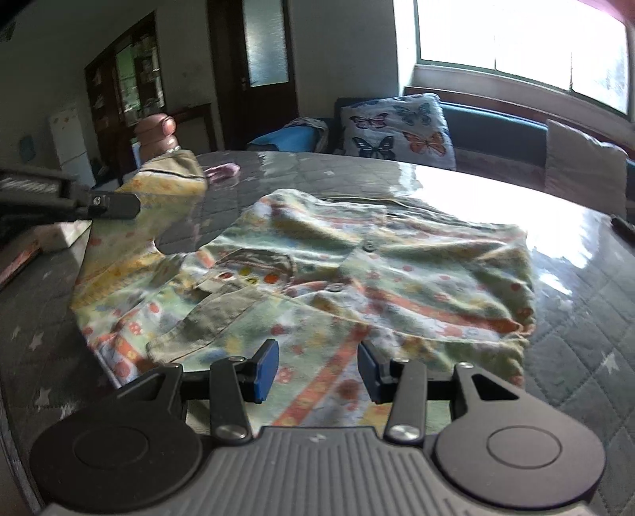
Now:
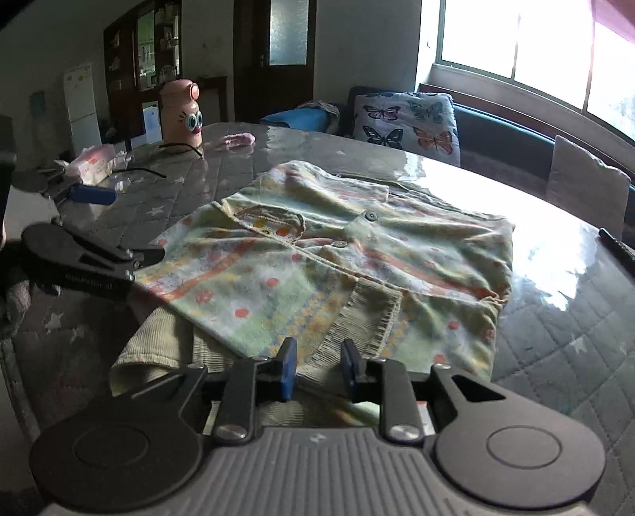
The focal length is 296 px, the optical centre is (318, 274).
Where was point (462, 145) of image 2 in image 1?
[455, 144]
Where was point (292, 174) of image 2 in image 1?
[278, 205]
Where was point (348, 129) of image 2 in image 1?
[338, 143]
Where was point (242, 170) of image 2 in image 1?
[226, 205]
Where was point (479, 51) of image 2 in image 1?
[458, 45]
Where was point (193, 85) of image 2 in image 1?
[167, 120]
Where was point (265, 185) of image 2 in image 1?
[249, 223]
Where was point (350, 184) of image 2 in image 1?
[342, 209]
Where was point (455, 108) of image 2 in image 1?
[443, 107]
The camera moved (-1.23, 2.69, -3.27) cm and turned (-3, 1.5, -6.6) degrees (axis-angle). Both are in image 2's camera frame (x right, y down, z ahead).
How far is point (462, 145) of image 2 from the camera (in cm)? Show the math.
Same point in image 1: (455, 144)
Lens distortion: too large to triangulate
Depth ~ 148.7 cm
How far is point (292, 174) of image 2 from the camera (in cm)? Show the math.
Same point in image 1: (278, 205)
Lens distortion: small
Without the rotation = (278, 205) rotated by (3, -1.5, 6.6) degrees = (279, 184)
Shift in x = 279 - 292 = -13 px
Pixels from centre = 279 - 318 = -39 px
Depth = (focal length * move right - pixels from centre * move ahead) / shift = (296 * (-1.23) - (-39) * (-3.27)) / (-13) = (-364.08 - 127.53) / (-13) = -491.61 / (-13) = 37.8 cm
